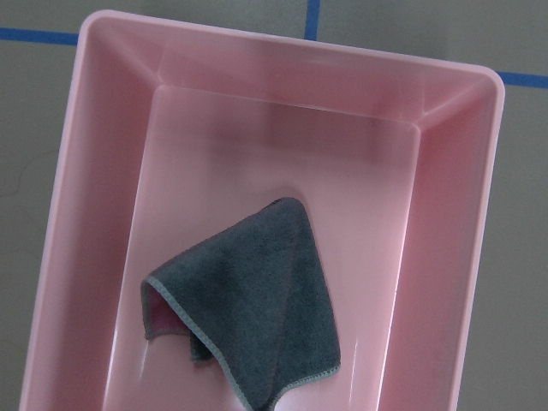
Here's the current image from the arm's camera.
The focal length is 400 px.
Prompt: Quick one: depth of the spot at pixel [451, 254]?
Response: Around 25.0 cm.

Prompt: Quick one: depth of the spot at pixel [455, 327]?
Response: Around 23.2 cm.

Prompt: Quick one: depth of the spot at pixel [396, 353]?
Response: Around 30.9 cm.

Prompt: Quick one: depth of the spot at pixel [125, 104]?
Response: Around 28.6 cm.

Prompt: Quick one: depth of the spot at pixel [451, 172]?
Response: Around 26.7 cm.

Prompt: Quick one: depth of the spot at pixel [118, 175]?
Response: Around 29.3 cm.

